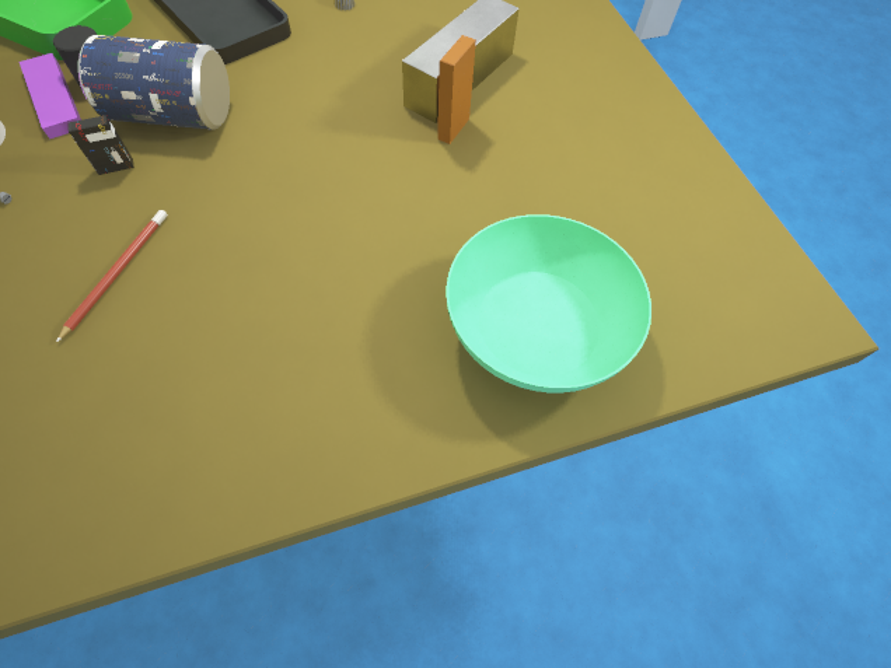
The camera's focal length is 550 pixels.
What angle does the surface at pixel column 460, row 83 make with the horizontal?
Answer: 90°
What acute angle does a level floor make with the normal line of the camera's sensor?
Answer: 61°
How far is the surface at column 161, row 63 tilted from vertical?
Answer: 66°
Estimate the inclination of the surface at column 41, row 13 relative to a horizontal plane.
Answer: 0°
